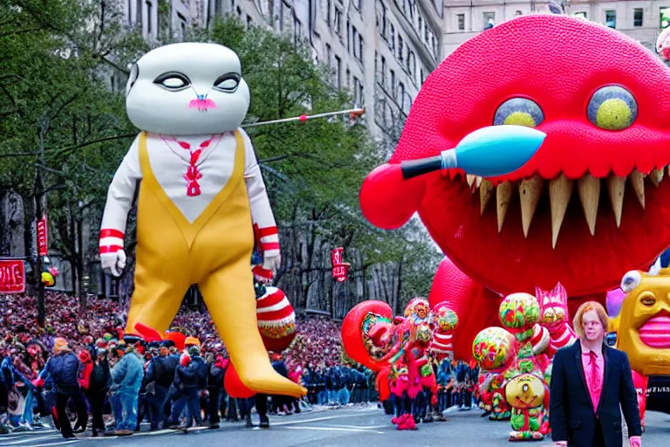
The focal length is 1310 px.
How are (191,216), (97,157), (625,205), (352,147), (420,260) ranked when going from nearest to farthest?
(191,216)
(625,205)
(97,157)
(352,147)
(420,260)

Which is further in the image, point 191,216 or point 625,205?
point 625,205

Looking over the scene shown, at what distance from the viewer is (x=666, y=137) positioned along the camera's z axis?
12.4 meters

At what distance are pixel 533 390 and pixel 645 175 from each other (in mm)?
2361

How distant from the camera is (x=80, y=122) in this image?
25094mm

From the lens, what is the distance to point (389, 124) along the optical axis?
60.0 m

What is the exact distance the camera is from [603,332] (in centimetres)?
679

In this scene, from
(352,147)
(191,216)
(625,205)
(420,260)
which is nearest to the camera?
(191,216)

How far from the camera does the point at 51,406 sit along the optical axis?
14234 mm

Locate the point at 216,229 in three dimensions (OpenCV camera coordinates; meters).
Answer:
(-1.04, 0.05, 11.48)

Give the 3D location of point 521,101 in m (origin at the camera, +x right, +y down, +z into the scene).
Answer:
(1.80, -1.17, 12.62)

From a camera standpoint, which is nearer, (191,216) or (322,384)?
(191,216)

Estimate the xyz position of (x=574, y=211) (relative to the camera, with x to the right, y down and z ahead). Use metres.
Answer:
(2.52, -0.12, 13.75)

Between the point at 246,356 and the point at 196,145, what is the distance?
6.22 feet

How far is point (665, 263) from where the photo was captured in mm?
15602

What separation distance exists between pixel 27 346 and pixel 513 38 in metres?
7.83

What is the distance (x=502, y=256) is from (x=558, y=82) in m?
1.99

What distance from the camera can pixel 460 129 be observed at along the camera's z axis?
42.1 feet

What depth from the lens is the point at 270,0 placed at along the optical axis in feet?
139

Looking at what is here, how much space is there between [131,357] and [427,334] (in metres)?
3.18

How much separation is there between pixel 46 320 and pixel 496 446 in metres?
14.1

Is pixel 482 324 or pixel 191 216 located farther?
pixel 482 324

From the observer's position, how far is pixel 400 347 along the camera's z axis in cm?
1439
